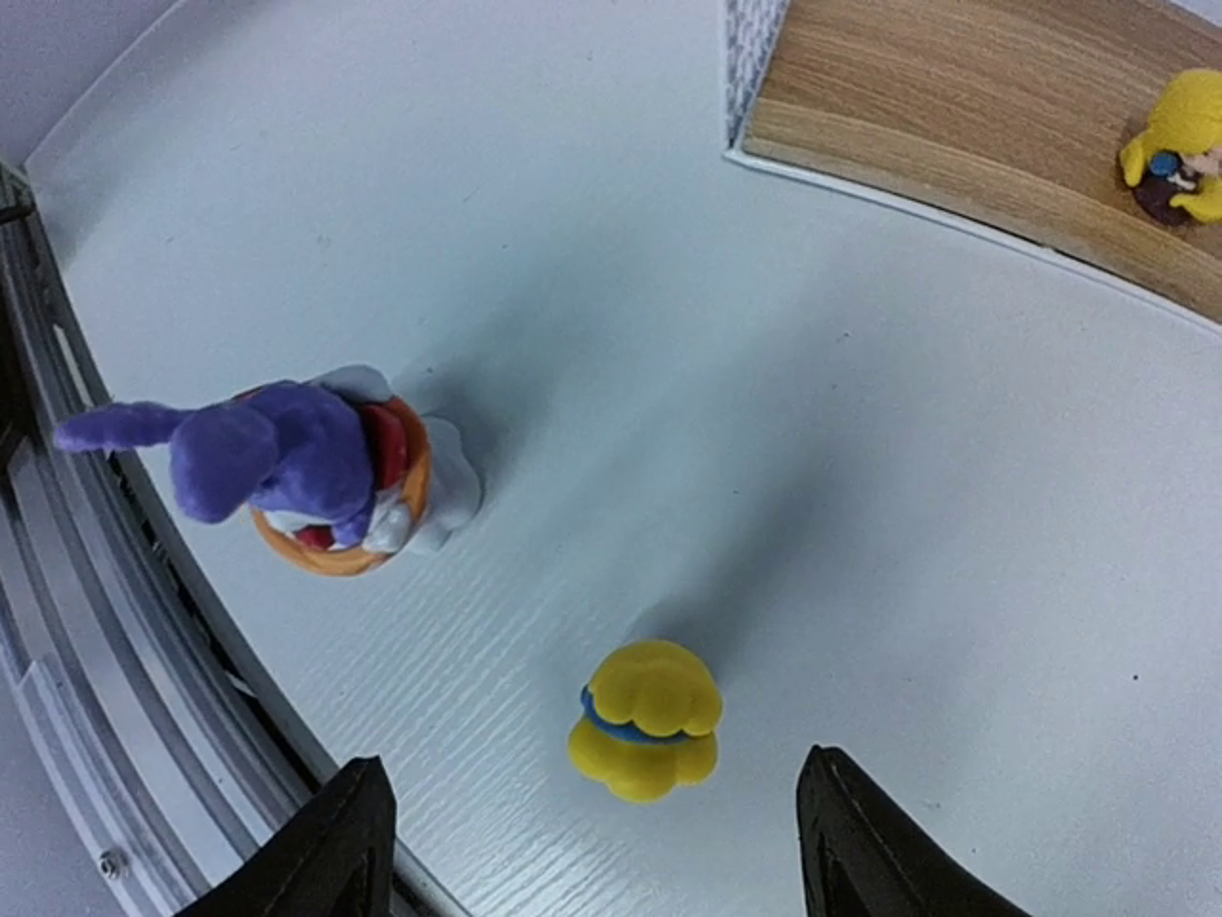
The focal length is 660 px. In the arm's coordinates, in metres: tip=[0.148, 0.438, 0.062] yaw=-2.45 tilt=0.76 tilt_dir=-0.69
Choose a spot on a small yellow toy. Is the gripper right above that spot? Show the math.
Small yellow toy: pixel (650, 717)
Going straight down, the gripper lands at: (616, 767)
Offset right in the image ≈ 0.007 m
Offset up in the image ≈ 0.010 m
Image right, in the arm's axes = (cos(yaw), sin(yaw)) = (cos(-2.45), sin(-2.45)) = (-0.770, -0.638)
Image up, in the arm's axes = (-sin(yaw), cos(yaw)) = (0.638, -0.770)
Move = offset right × image right + offset up × image up = 0.007 × (-0.770, -0.638) + 0.010 × (0.638, -0.770) = (0.001, -0.012) m
Target = tip + move = (0.148, 0.438) + (0.001, -0.012) = (0.149, 0.426) m
Distance to move = √(0.001² + (-0.012)²) = 0.012 m
Lined up (within 0.02 m)? 0.012 < 0.02, so yes
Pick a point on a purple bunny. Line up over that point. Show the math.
Purple bunny: pixel (308, 469)
Going straight down, the gripper lands at: (616, 767)
Offset right in the image ≈ -0.049 m
Offset up in the image ≈ 0.054 m
Image right, in the arm's axes = (cos(yaw), sin(yaw)) = (cos(-2.45), sin(-2.45)) = (-0.770, -0.638)
Image up, in the arm's axes = (-sin(yaw), cos(yaw)) = (0.638, -0.770)
Move = offset right × image right + offset up × image up = -0.049 × (-0.770, -0.638) + 0.054 × (0.638, -0.770) = (0.072, -0.010) m
Target = tip + move = (0.148, 0.438) + (0.072, -0.010) = (0.220, 0.428) m
Distance to move = √(0.072² + (-0.010)²) = 0.073 m
Lined up before moving (within 0.02 m)? 0.073 ≥ 0.02, so no
